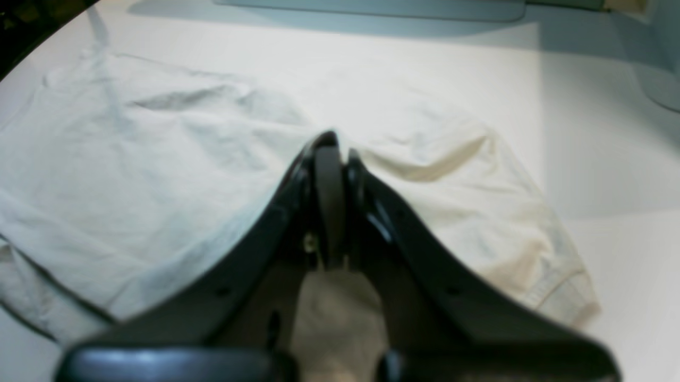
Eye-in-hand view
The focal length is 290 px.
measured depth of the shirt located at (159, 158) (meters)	0.308
